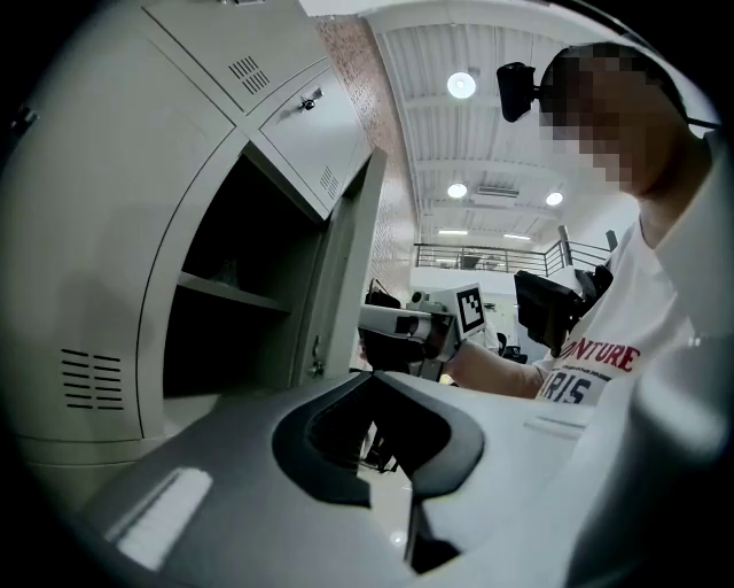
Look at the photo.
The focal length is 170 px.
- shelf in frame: Y
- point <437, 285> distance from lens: 485.4 centimetres
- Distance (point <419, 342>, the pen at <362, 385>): not in view
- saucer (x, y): saucer not found
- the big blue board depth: no big blue board in view
